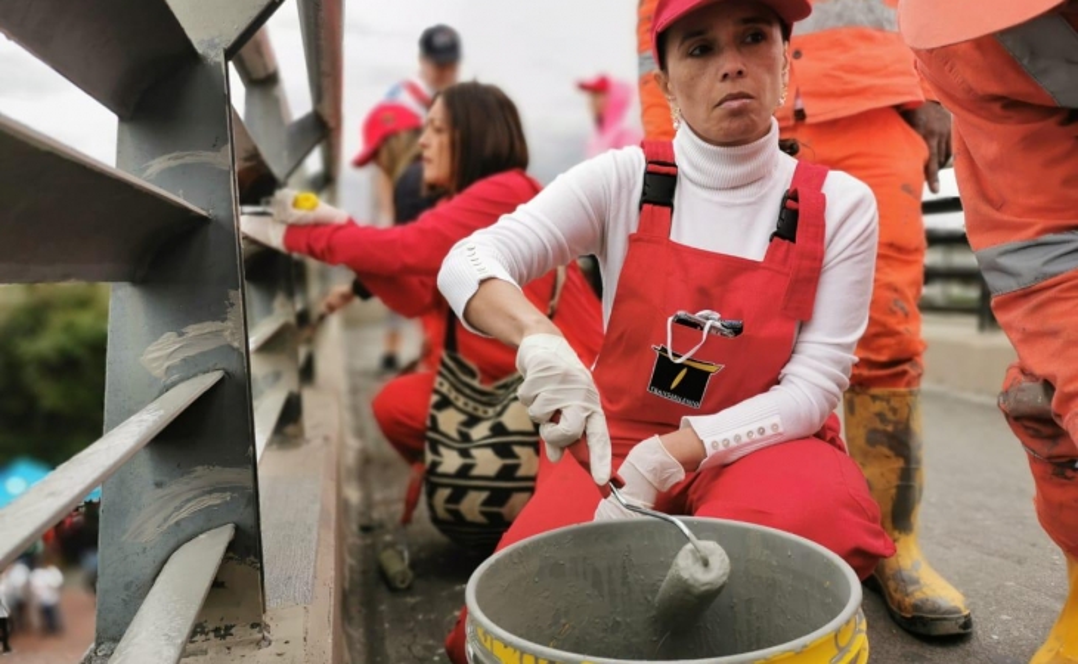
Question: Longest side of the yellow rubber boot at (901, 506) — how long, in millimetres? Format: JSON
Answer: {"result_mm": 422}

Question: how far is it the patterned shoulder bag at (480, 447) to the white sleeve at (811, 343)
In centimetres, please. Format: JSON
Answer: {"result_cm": 79.7}

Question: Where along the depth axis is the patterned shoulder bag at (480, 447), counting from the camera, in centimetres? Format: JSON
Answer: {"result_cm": 275.1}

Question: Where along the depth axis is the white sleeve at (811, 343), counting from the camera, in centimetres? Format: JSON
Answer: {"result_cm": 216.8}

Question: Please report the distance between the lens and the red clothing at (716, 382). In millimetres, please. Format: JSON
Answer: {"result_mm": 2173}

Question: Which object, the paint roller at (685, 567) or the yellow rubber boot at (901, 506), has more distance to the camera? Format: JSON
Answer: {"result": "yellow rubber boot"}

